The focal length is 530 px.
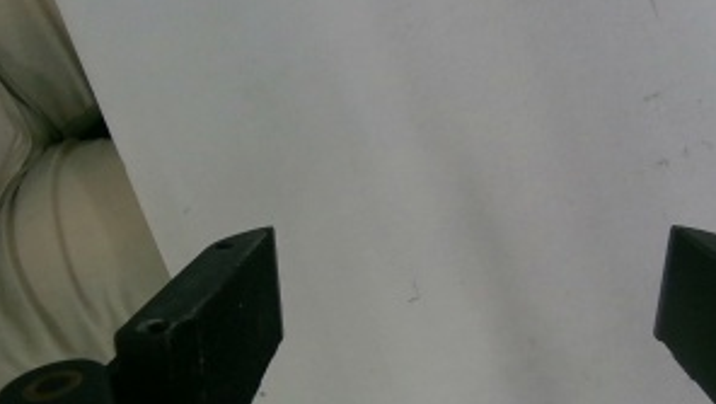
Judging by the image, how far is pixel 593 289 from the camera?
0.208m

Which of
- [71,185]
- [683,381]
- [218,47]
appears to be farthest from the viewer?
[71,185]

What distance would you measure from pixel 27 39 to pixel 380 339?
1.120 ft

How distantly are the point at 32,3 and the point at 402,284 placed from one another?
1.111 ft

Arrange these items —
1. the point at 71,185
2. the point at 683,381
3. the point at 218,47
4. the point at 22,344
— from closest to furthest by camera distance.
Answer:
1. the point at 683,381
2. the point at 218,47
3. the point at 22,344
4. the point at 71,185

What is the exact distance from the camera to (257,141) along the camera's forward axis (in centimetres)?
23.6

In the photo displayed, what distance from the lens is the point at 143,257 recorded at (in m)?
0.373

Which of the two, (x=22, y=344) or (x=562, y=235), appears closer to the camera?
(x=562, y=235)

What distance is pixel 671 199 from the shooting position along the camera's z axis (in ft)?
0.660

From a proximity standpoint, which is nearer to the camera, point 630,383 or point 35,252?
point 630,383

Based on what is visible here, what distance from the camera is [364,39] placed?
8.90 inches

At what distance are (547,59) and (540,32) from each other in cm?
1.1

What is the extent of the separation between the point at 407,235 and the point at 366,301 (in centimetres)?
3.4

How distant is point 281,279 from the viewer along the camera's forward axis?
0.768ft

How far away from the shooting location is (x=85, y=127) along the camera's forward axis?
463mm

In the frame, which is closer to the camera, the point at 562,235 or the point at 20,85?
the point at 562,235

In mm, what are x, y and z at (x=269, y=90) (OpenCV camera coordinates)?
(-37, -48, 235)

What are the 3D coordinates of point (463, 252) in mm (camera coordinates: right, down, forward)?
(45, 22, 218)

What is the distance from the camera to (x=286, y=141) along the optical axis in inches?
9.19

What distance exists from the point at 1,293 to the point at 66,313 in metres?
0.040

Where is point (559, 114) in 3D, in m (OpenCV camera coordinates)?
(0.083, -0.036, 0.210)

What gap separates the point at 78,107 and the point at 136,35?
9.12 inches

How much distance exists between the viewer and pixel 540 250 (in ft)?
0.695
